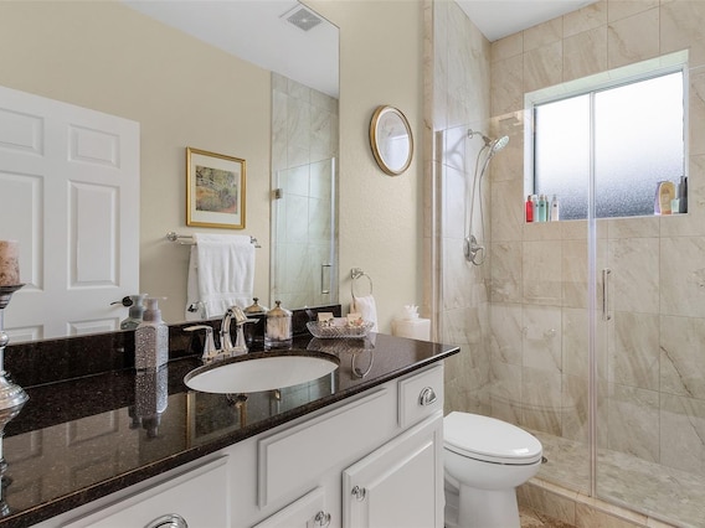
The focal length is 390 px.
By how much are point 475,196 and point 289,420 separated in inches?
84.0

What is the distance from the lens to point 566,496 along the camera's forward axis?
187cm

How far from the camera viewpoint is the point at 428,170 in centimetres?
217

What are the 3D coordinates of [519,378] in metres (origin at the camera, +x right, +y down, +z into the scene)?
(1.07, 0.74, 2.48)

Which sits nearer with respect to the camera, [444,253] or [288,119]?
[288,119]

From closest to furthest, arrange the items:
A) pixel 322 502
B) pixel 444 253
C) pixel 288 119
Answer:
pixel 322 502 < pixel 288 119 < pixel 444 253

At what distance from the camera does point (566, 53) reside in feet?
7.98

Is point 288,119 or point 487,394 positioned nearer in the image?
point 288,119

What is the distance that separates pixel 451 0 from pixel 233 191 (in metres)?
1.93

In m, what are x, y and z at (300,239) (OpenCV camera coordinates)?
(-0.20, -0.09, 1.55)

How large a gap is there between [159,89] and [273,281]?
2.25ft

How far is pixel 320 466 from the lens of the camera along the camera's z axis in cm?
86

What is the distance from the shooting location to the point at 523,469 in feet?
5.12

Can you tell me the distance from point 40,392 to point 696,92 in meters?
2.95

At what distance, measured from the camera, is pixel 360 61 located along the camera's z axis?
1.80 metres

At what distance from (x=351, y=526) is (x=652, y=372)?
6.72 ft

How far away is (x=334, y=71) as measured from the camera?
1.66 metres

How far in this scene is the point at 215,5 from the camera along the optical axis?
4.18ft

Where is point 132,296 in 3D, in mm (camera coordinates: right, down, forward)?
(-589, 89, 1085)

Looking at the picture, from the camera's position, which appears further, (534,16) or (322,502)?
(534,16)

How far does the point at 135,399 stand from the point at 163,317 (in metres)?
0.36

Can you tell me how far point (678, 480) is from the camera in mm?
1947

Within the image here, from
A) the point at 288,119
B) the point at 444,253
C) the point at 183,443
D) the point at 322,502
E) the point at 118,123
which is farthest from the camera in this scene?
the point at 444,253
